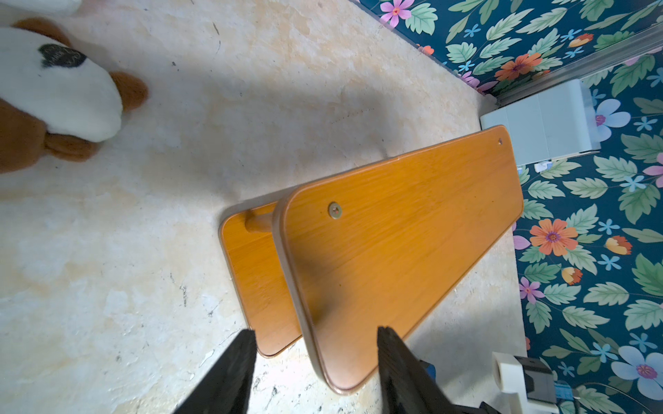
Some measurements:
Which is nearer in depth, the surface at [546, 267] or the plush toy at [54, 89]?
plush toy at [54, 89]
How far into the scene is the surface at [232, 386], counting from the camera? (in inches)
3
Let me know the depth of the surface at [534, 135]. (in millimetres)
504
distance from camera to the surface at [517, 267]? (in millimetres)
662
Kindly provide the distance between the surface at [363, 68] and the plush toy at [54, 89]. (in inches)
14
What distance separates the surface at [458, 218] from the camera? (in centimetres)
18
